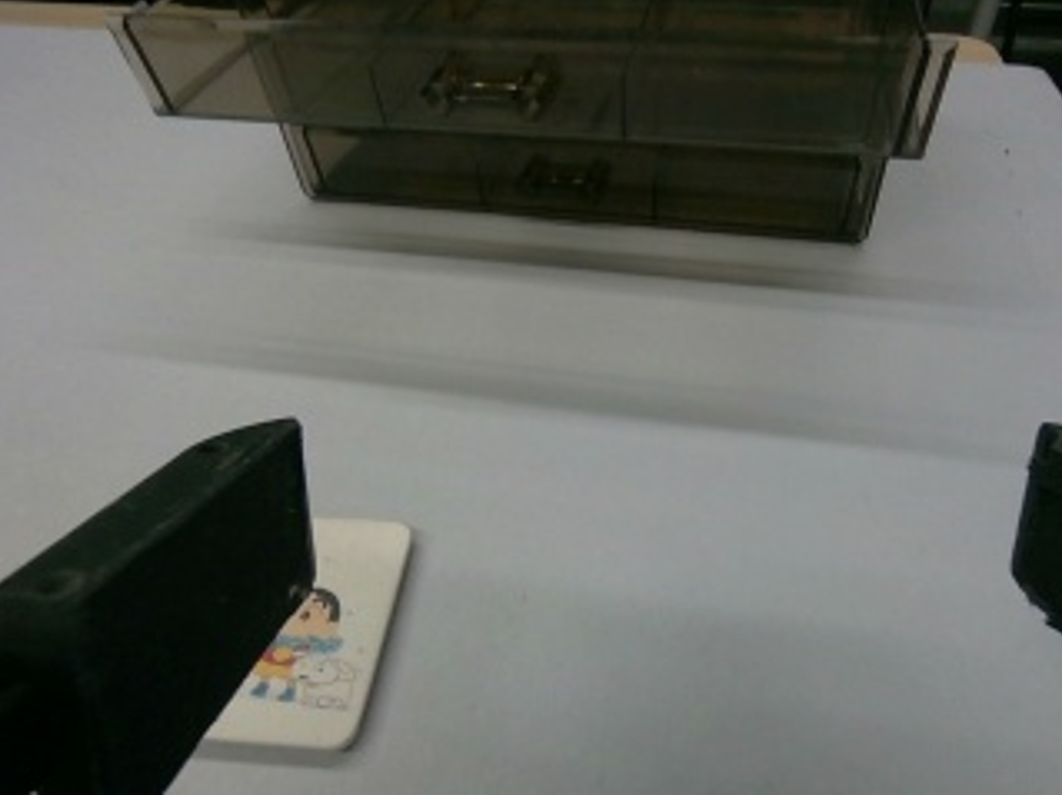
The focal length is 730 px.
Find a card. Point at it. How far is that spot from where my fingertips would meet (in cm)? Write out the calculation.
Where the fingertips would meet: pixel (652, 437), depth ≈ 11.2 cm
Card: pixel (327, 636), depth ≈ 17.5 cm
Forward = object depth - fingertip depth = 17.5 - 11.2 = 6.3 cm
Right of the fingertips ≈ -7.4 cm
Down from the fingertips ≈ 5.2 cm
Distance = sqrt(forward^2 + right^2 + down^2) = sqrt(6.3^2 + (-7.4)^2 + 5.2^2) = 11.0 cm
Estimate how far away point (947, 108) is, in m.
0.346
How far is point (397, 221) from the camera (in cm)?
30.0
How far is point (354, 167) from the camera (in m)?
0.298
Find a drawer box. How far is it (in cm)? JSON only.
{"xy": [557, 111], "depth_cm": 19.7}
